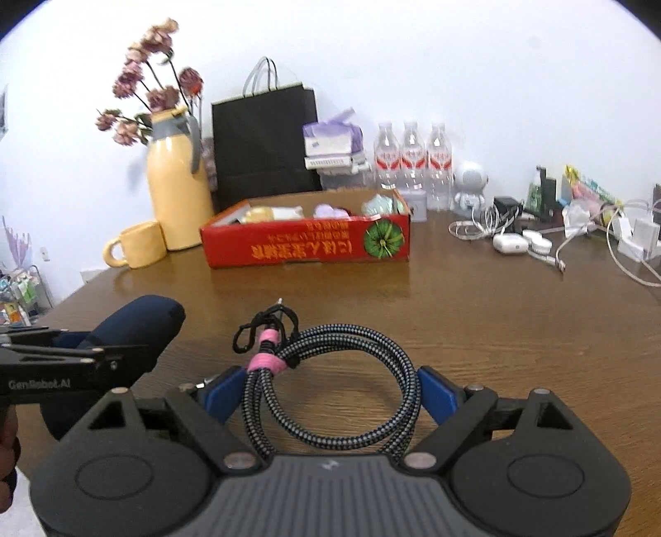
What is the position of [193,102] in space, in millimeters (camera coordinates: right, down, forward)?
(-294, -406, 505)

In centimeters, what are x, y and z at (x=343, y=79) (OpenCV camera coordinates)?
(2.5, -51.8, 60.6)

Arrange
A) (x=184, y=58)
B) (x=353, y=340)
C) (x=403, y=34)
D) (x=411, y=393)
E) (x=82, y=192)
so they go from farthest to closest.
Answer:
(x=82, y=192), (x=184, y=58), (x=403, y=34), (x=353, y=340), (x=411, y=393)

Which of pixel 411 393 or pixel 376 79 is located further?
pixel 376 79

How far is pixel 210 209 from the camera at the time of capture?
618mm

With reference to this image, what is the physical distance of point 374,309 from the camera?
0.332 m

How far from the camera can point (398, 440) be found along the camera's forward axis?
0.367 feet

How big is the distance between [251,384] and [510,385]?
20.1 cm

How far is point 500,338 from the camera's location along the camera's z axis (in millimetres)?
264

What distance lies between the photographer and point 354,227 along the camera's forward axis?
42.0cm

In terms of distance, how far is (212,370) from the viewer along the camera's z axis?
10.26 inches

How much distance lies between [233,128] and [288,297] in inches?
19.60

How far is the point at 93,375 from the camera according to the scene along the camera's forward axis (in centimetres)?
11.2

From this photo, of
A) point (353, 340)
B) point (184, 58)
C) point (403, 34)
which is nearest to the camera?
point (353, 340)

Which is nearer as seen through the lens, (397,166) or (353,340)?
(353,340)

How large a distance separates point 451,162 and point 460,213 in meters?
0.122

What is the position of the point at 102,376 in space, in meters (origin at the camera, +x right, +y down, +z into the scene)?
(-0.116, 0.040, 0.119)

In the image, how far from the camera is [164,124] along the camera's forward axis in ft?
1.630

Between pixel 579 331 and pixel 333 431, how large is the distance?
27.7 cm

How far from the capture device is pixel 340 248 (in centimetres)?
43.8

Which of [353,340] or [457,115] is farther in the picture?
[457,115]

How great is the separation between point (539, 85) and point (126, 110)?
3.970 feet

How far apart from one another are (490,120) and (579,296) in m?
0.510
